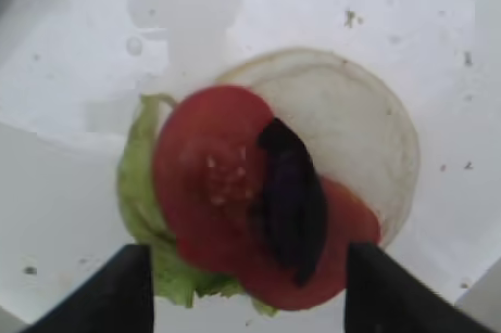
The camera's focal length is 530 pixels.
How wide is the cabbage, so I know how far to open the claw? 2.3 cm
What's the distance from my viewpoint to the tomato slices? 17.7 cm
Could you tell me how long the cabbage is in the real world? 4.6 cm
